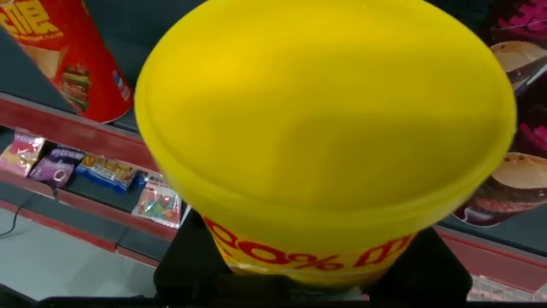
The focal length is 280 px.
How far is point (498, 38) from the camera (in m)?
0.26
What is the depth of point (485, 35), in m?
0.27
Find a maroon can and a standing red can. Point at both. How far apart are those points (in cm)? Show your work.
Maroon can: pixel (513, 171), depth ≈ 20.1 cm
Standing red can: pixel (69, 59), depth ≈ 25.0 cm
Difference across the image ≈ 36.8 cm
Depth difference = 25.0 − 20.1 = 4.9 cm
Total distance = √(difference across the image² + depth difference²) = √(36.8² + 4.9²) = 37.1 cm
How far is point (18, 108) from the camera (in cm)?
34.1
